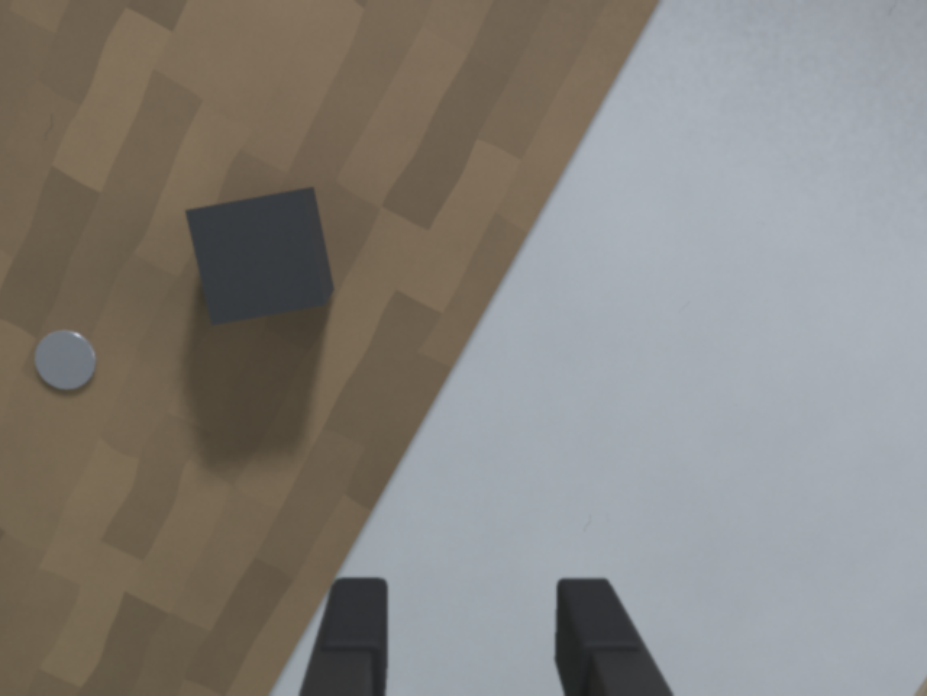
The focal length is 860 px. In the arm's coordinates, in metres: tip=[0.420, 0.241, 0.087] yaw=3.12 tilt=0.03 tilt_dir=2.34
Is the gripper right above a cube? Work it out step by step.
Cube: at (261, 255)
Where the gripper would land: (441, 422)
Error right in the image ≈ -0.054 m
Error up in the image ≈ 0.062 m
Image right, in the arm's axes = (cos(yaw), sin(yaw)) = (cos(3.12), sin(3.12)) = (-1.000, 0.022)
Image up, in the arm's axes = (-sin(yaw), cos(yaw)) = (-0.022, -1.000)
Move = error right × image right + error up × image up = -0.054 × (-1.000, 0.022) + 0.062 × (-0.022, -1.000) = (0.053, -0.063) m
New position = tip + move = (0.420, 0.241) + (0.053, -0.063) = (0.473, 0.178) m
Distance to move = √(0.053² + (-0.063)²) = 0.082 m
Lined up (within 0.02 m)? 0.082 ≥ 0.02, so no
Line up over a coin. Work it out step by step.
Coin: at (65, 360)
Where the gripper would land: (441, 422)
Error right in the image ≈ -0.127 m
Error up in the image ≈ 0.023 m
Image right, in the arm's axes = (cos(yaw), sin(yaw)) = (cos(3.12), sin(3.12)) = (-1.000, 0.022)
Image up, in the arm's axes = (-sin(yaw), cos(yaw)) = (-0.022, -1.000)
Move = error right × image right + error up × image up = -0.127 × (-1.000, 0.022) + 0.023 × (-0.022, -1.000) = (0.126, -0.026) m
New position = tip + move = (0.420, 0.241) + (0.126, -0.026) = (0.546, 0.215) m
Distance to move = √(0.126² + (-0.026)²) = 0.129 m
Lined up before moving (within 0.02 m)? 0.129 ≥ 0.02, so no
